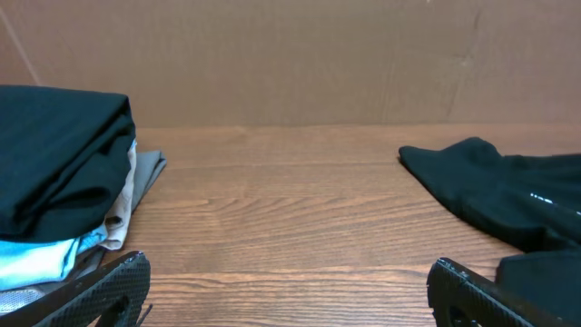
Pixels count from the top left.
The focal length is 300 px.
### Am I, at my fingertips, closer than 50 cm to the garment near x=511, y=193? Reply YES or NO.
YES

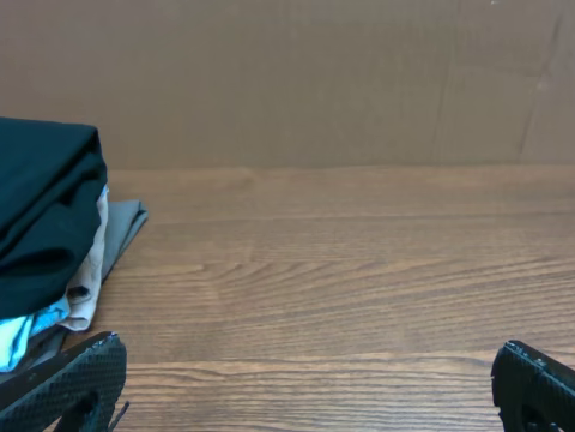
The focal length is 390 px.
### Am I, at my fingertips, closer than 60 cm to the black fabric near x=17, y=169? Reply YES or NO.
YES

